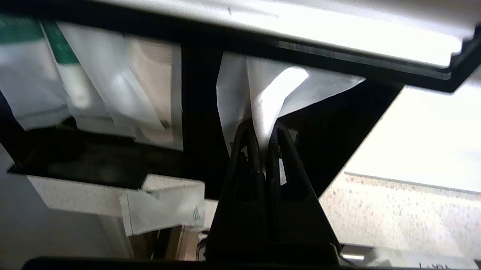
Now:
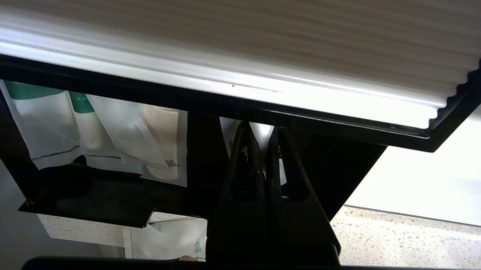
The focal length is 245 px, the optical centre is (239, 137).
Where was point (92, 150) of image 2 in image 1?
[81, 109]
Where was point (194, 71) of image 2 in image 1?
out of view
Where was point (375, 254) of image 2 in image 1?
[373, 221]
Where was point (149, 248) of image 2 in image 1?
[147, 216]
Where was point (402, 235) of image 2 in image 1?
[402, 202]
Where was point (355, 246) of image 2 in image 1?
[355, 212]
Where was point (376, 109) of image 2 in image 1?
[392, 42]
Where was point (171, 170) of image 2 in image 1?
[167, 132]
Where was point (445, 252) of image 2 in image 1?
[443, 218]
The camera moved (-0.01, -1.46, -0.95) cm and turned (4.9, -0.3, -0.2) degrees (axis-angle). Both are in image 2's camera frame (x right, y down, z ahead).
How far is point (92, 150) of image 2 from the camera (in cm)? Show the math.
Match in image 1: (81, 109)
Lens distortion: small
Without the rotation = (81, 109) rotated by (-4.9, 0.3, 0.2) degrees = (84, 130)
Parallax in y = 130 - 150 = -20 px
Pixels from centre = 130 - 137 = -7 px
Depth = (focal length · move down - pixels from centre · move ahead) / parallax = (245 · (-1.46) - (-7) · (-0.95)) / (-20) = (-357.7 - 6.65) / (-20) = -364.35 / (-20) = 18.2 cm
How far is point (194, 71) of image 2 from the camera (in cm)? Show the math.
Match in image 1: out of view, so can't triangulate
Depth by eye ≈ 8.7 cm
